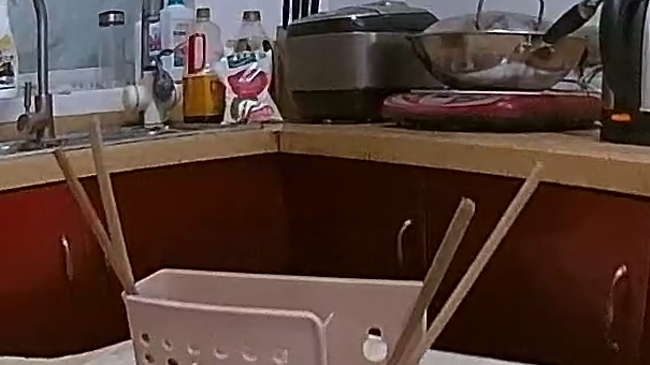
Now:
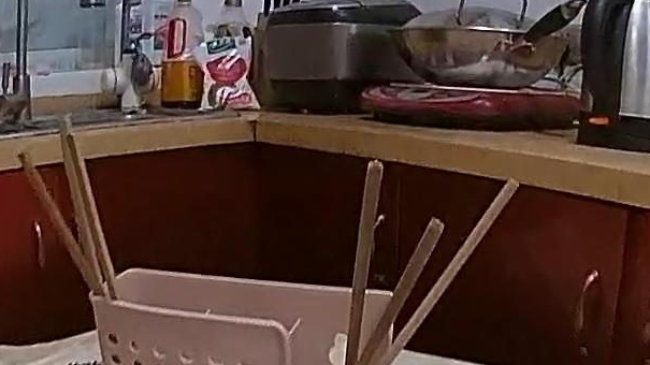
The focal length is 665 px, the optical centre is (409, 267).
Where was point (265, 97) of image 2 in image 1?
[288, 108]
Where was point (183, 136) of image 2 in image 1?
[207, 149]
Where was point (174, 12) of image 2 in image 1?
[193, 28]
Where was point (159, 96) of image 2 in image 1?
[181, 111]
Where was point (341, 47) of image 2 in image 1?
[361, 56]
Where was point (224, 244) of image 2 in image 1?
[251, 255]
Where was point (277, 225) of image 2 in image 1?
[304, 235]
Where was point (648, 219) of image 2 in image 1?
out of view
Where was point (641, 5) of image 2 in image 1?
out of view
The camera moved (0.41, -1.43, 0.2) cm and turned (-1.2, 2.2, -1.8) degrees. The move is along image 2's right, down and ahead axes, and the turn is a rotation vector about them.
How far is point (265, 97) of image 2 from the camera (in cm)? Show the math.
Same point in image 1: (288, 108)
Lens distortion: too large to triangulate
Estimated depth ≈ 134.4 cm
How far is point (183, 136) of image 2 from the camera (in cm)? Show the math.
Same point in image 1: (207, 149)
Lens distortion: too large to triangulate
Estimated depth ≈ 106.4 cm
